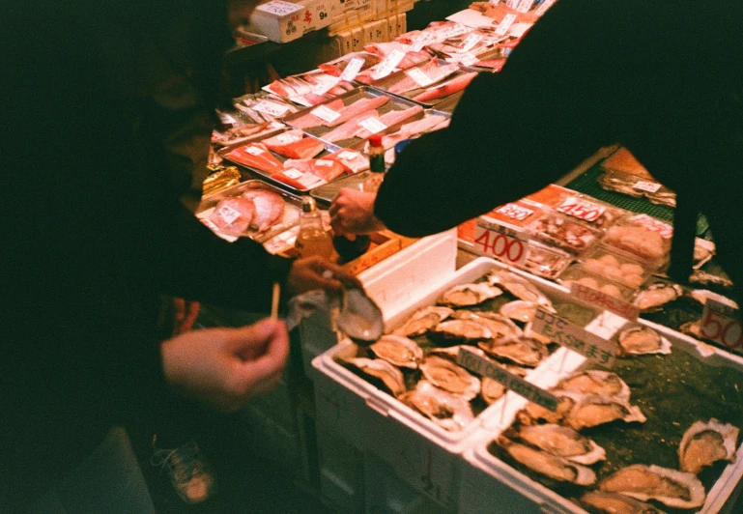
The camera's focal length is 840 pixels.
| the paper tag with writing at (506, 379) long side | 14.3 cm |
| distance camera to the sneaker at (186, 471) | 176.7 cm |
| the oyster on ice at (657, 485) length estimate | 13.3 cm |
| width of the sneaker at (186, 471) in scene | 8.5 cm |
